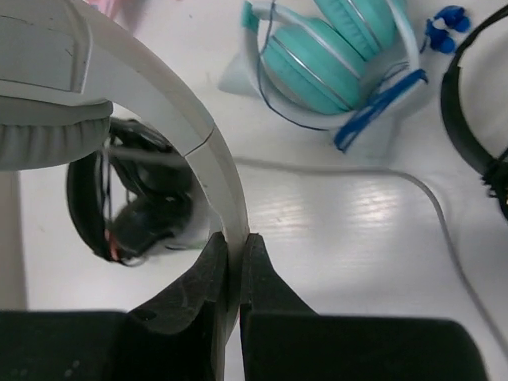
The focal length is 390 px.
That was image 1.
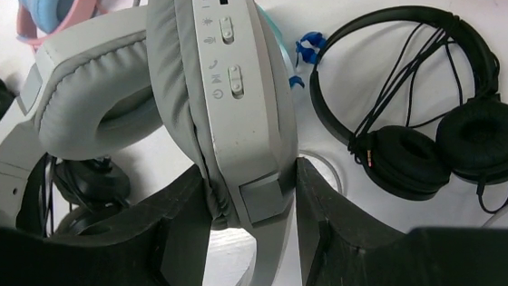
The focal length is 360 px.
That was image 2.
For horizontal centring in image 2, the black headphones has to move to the left.
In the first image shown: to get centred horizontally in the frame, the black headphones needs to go right.
